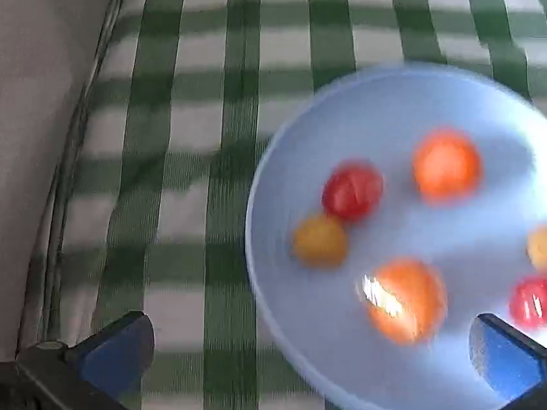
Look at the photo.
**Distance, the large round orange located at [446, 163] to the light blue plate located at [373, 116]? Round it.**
approx. 5 cm

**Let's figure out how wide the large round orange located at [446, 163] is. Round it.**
approx. 4 cm

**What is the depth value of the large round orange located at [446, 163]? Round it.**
approx. 25 cm

